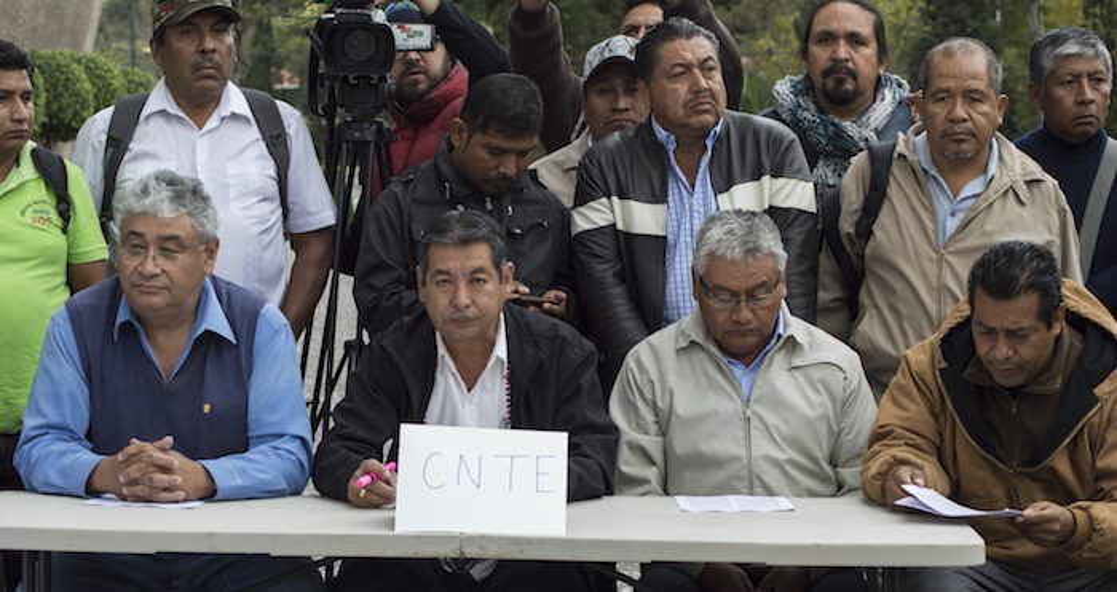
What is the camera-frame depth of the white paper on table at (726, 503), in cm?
407.4
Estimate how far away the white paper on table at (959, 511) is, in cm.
379.7
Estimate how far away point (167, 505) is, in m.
3.965
